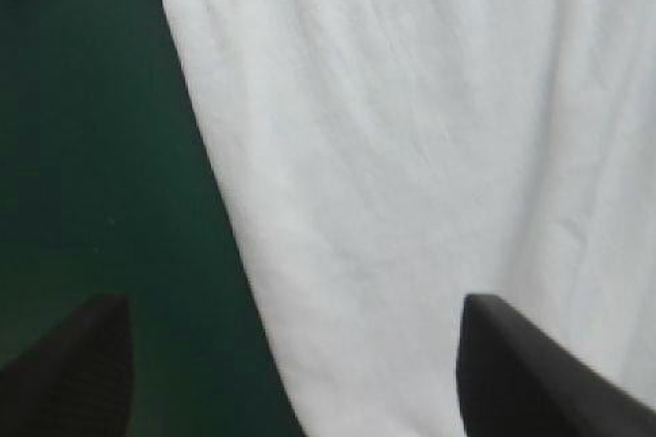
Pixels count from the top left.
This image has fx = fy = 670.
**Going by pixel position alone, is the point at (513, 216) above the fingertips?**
yes

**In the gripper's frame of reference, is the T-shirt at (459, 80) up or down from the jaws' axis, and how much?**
up by 0.7 centimeters

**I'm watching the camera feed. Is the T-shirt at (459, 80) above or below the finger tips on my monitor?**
above

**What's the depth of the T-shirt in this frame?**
27.5 centimeters

